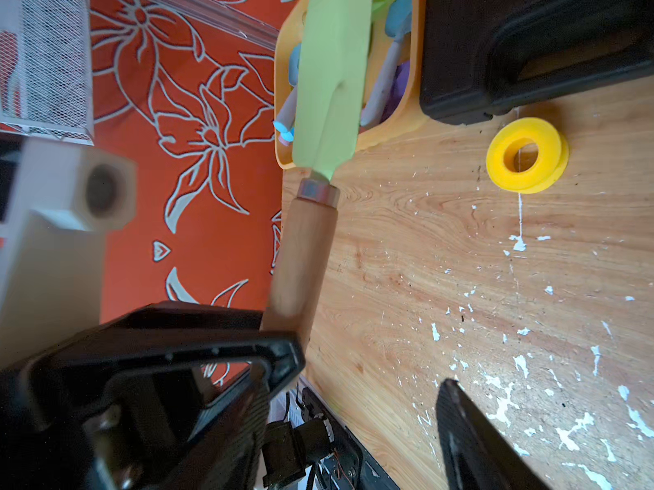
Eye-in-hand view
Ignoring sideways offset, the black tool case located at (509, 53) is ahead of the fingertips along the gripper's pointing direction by 8.0 in.
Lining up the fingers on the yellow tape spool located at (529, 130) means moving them 5.8 in to the right and 2.4 in up.
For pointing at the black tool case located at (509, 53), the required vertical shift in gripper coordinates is up.
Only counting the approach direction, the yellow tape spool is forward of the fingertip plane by 7.3 in.
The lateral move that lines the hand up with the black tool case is 5.0 in to the right.
